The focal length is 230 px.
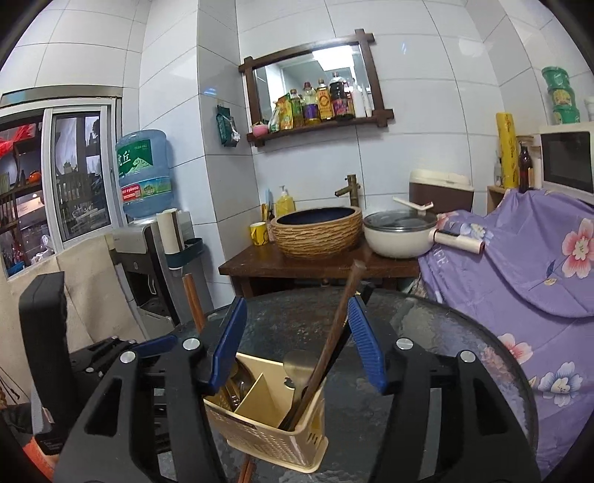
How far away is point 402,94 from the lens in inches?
34.64

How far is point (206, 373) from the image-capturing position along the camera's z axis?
0.07m

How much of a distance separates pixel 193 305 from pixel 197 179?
33.56 inches

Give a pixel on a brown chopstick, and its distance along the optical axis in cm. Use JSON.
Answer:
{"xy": [334, 334], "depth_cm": 14.6}

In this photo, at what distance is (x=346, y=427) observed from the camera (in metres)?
0.23

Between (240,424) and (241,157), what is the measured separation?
1181 mm

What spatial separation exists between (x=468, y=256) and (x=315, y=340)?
53.3 centimetres

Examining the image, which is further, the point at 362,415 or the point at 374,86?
the point at 374,86

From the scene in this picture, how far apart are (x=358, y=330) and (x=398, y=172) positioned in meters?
1.10

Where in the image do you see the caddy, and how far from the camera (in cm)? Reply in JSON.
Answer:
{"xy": [267, 435], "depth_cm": 13.6}

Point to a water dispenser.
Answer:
(145, 175)

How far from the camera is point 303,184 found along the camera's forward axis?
120.1cm

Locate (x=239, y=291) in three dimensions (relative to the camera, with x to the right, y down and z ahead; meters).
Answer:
(-0.277, 0.248, 1.059)

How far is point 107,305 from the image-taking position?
2.625 ft

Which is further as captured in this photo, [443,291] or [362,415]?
[443,291]

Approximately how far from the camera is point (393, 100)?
909 mm

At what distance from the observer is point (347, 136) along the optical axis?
1.05 meters

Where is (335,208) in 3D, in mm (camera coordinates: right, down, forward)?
(184, -152, 1080)

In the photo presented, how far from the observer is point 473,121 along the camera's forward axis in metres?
0.78

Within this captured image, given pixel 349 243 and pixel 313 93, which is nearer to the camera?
pixel 349 243
